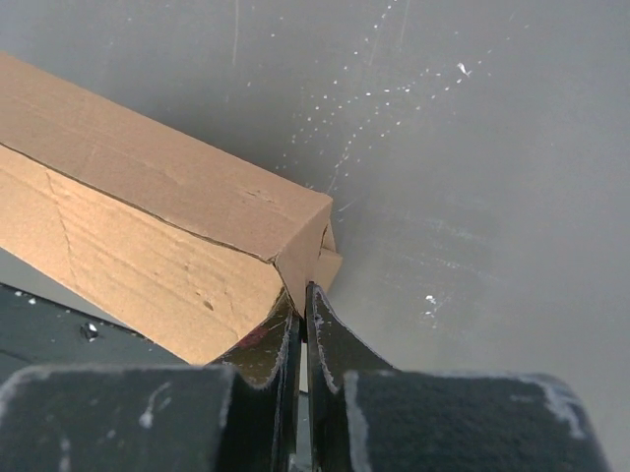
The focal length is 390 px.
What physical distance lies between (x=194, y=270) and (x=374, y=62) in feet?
0.876

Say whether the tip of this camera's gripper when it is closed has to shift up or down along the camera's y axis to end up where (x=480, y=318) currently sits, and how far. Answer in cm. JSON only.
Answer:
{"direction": "down", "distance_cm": 4.7}

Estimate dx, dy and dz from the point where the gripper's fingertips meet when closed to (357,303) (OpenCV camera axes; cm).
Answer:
(4.1, 3.6, 19.1)

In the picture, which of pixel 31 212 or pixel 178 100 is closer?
pixel 31 212

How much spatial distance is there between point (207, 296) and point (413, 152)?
24.0 centimetres

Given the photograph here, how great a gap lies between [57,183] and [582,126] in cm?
36.9

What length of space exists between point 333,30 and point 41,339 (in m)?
0.400

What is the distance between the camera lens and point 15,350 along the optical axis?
374mm

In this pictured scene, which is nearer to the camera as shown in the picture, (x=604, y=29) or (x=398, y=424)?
(x=398, y=424)

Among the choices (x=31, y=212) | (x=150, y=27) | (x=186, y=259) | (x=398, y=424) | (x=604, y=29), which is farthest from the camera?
(x=150, y=27)

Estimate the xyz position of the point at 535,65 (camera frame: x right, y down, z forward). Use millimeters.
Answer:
(183, -145, 318)

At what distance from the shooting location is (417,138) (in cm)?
33.0

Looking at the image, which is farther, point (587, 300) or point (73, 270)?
point (587, 300)

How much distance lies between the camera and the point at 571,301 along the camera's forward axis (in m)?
0.319

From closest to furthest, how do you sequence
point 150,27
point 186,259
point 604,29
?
point 186,259 → point 604,29 → point 150,27

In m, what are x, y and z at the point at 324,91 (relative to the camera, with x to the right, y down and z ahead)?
(0.008, -0.130, 0.338)

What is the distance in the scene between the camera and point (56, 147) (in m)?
0.154

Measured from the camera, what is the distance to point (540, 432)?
30 millimetres

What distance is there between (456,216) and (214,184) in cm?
23.7

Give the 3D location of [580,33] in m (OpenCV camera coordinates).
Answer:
(0.218, -0.169, 0.313)

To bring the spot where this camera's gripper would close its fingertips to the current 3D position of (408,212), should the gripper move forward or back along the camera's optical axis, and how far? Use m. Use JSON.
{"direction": "forward", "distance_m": 0.184}

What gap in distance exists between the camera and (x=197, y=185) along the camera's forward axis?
151mm

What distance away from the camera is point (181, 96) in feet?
1.160

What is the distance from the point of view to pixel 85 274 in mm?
170

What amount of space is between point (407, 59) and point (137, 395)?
0.355 m

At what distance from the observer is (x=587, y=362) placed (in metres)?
0.319

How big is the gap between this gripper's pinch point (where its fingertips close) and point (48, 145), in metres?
0.119
